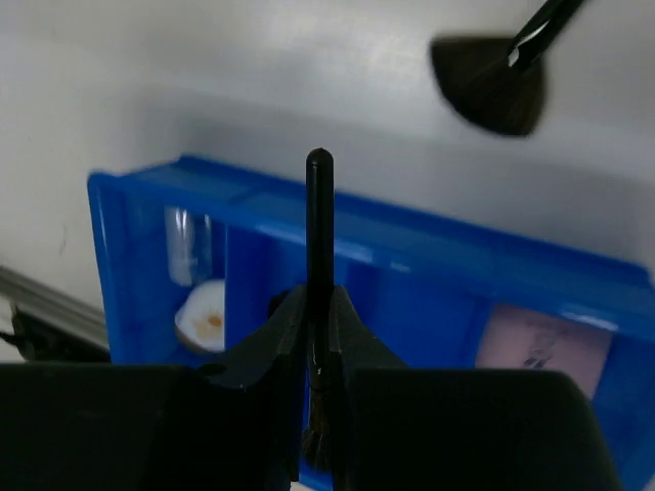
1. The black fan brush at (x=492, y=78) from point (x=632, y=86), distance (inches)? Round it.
3
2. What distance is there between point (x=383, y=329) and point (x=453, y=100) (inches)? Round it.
7
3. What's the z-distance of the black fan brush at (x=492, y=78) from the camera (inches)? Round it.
9
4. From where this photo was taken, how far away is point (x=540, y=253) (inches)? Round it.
9
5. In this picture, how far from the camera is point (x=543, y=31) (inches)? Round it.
8
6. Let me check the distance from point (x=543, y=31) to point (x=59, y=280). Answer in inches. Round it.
20
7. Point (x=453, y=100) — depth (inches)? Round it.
9
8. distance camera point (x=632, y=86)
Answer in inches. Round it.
8
